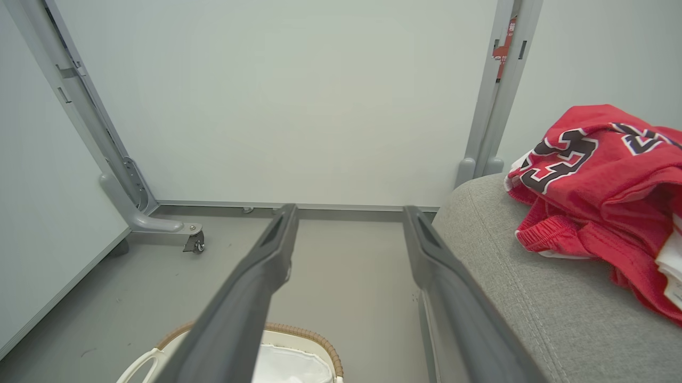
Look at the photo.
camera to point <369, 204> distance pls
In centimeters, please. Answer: That's 80.4 centimeters.
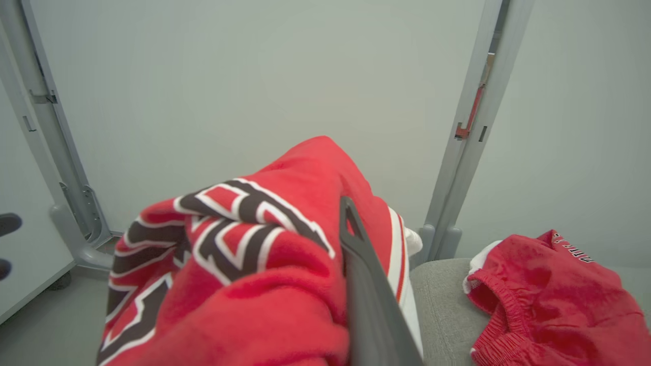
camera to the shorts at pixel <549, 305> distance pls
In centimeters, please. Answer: That's 23.8 centimeters.
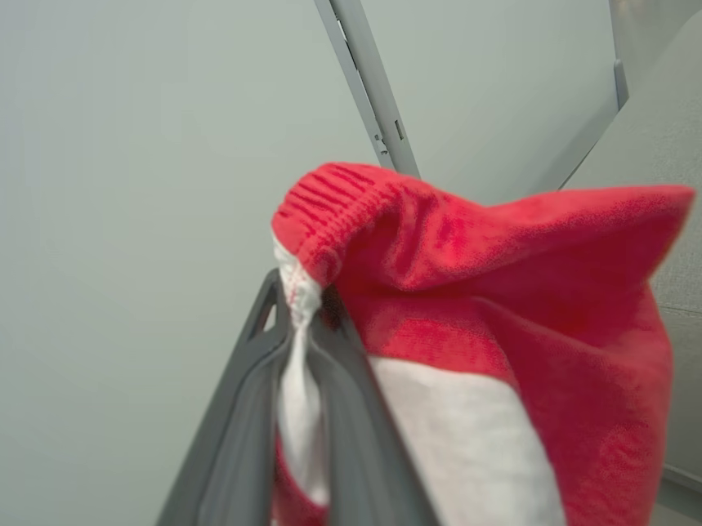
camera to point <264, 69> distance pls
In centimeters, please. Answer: That's 55.3 centimeters.
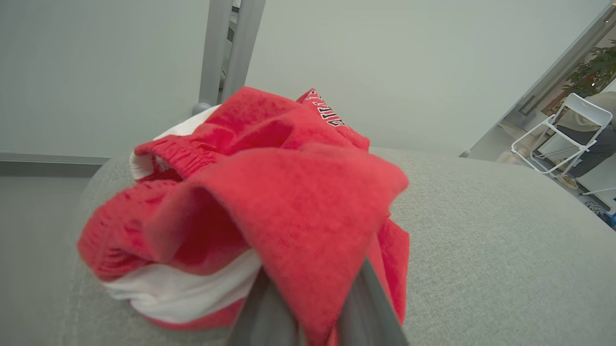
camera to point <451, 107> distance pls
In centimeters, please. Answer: That's 73.3 centimeters.
